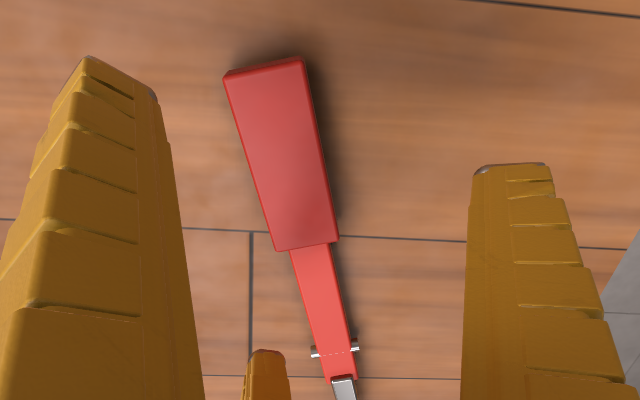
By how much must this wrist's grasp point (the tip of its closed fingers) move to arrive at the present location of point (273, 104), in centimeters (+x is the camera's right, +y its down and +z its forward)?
(-1.3, -5.0, 2.4)

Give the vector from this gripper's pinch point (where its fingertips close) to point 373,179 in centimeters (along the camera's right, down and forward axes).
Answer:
(3.4, -2.1, 6.2)

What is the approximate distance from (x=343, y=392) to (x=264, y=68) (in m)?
0.208

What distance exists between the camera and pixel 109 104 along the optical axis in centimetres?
8.5

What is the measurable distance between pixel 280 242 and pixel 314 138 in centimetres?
5.7

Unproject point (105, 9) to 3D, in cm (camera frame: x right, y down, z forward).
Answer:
(-8.5, -7.6, 15.4)

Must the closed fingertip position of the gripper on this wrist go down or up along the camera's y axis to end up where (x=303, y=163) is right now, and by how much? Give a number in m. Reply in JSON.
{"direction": "up", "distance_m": 0.027}

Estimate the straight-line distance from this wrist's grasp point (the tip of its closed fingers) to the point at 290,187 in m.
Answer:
0.047

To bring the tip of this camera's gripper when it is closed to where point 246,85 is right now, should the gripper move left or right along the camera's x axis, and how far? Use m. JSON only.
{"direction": "left", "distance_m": 0.023}

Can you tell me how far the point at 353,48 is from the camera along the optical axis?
166 mm

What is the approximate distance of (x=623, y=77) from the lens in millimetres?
178

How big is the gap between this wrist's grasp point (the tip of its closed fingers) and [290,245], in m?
0.061

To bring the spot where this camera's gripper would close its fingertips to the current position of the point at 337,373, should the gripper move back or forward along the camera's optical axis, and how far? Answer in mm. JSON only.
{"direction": "forward", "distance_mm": 115}

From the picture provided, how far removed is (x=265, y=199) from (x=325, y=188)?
29mm

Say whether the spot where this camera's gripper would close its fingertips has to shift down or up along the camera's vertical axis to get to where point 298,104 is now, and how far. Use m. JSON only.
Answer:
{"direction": "up", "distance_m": 0.050}

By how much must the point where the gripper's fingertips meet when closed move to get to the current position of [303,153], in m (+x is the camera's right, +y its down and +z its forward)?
(-0.001, -0.031, 0.036)

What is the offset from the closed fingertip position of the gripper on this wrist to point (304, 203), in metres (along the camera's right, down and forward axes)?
(-0.001, -0.009, 0.048)

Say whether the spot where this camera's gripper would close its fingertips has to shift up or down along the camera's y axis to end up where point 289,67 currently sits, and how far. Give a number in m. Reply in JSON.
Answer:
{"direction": "up", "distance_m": 0.063}

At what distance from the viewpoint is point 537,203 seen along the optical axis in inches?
3.91

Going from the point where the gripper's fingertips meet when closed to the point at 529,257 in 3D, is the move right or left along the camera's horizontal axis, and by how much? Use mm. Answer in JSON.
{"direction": "right", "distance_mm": 52}
